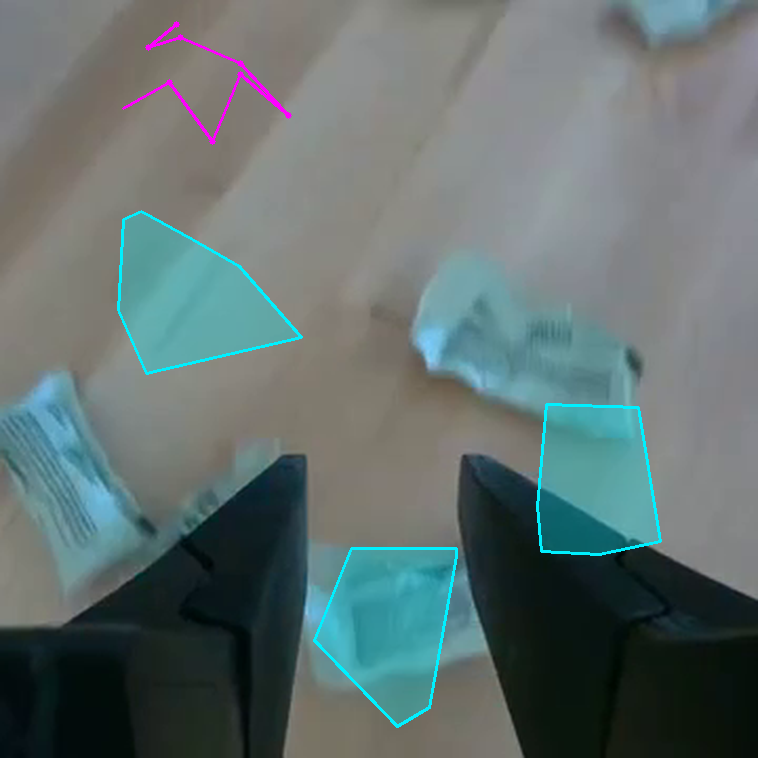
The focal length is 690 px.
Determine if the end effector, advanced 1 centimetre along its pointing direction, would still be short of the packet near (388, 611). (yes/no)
Yes.

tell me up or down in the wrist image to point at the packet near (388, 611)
Down.

